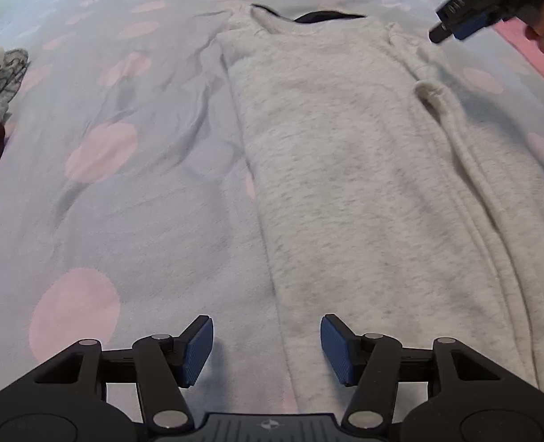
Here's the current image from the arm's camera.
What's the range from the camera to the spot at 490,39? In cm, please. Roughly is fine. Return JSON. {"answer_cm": 51}
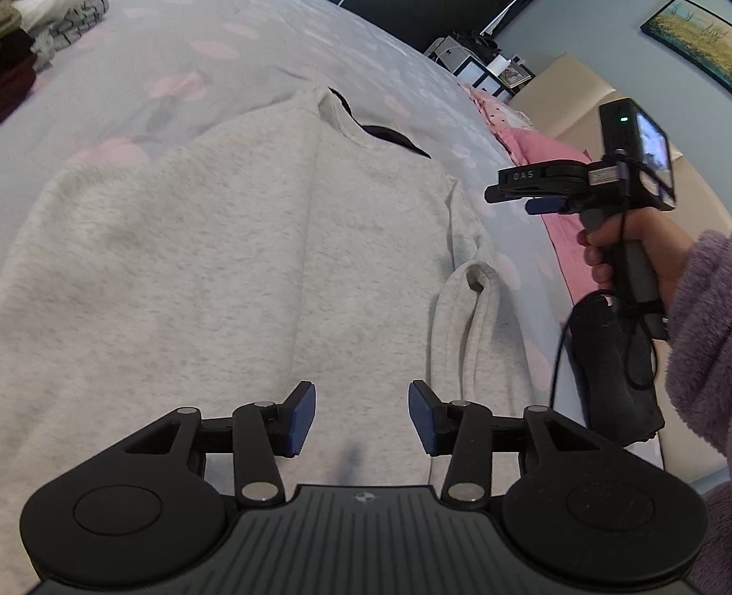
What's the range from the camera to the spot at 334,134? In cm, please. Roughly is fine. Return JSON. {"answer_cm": 38}
